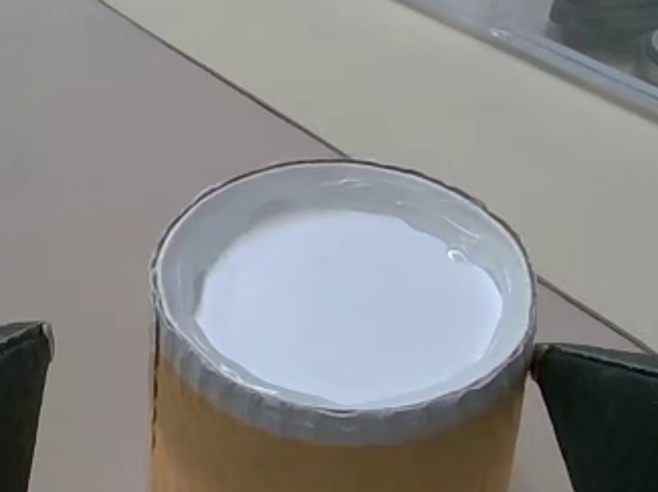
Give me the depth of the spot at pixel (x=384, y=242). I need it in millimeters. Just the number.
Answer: 127
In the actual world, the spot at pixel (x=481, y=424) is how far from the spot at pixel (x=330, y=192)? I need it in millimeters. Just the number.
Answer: 46
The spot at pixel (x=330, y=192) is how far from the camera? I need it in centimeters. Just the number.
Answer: 13.3
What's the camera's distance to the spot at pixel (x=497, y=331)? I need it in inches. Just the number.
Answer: 4.4
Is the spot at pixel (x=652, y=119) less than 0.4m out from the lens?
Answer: yes
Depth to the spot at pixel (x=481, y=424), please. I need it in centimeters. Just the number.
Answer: 10.8
